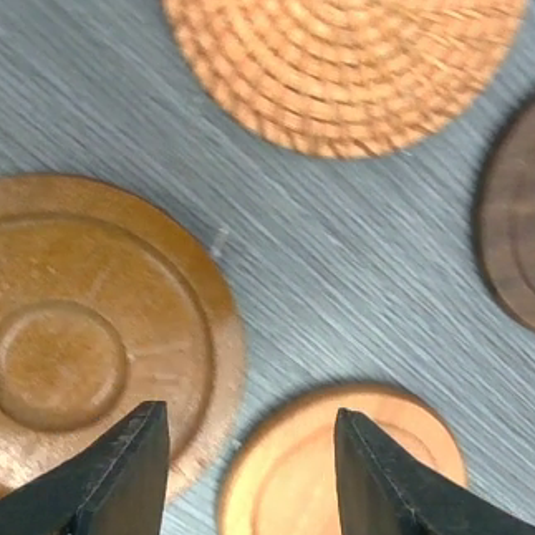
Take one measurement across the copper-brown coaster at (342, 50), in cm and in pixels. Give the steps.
Real span ≈ 9.4 cm
Edges: (183, 50), (506, 50)
Span in the image = 506 - 183 = 323 px
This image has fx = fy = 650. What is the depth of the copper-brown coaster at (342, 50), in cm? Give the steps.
Distance from the camera = focal length · real span / span in the image = 650 · 9.4 / 323 = 18.9 cm
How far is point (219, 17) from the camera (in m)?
0.171
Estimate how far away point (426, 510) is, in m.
0.086
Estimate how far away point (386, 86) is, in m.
0.185
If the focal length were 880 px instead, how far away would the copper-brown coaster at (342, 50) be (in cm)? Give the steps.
Distance from the camera = focal length · real span / span in the image = 880 · 9.4 / 323 = 25.6 cm
